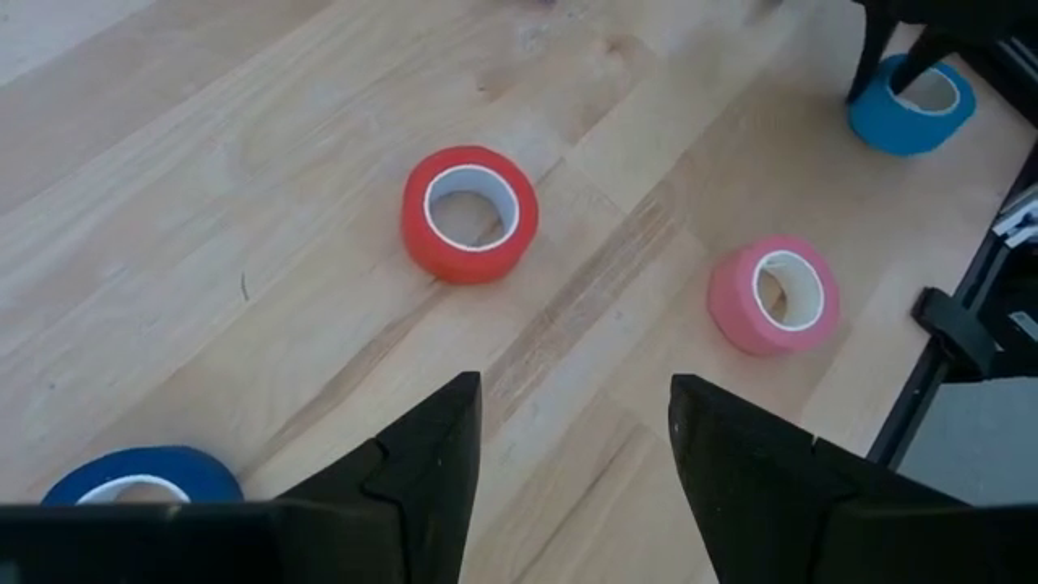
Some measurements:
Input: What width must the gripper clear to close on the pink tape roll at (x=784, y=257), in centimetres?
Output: About 6.6 cm.
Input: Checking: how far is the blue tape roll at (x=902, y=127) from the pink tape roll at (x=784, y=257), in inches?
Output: About 5.3 in.
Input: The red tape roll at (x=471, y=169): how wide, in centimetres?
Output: About 6.0 cm.
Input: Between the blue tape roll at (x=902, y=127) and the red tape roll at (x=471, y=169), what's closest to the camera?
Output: The red tape roll.
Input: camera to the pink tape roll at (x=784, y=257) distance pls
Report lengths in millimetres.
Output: About 274 mm.
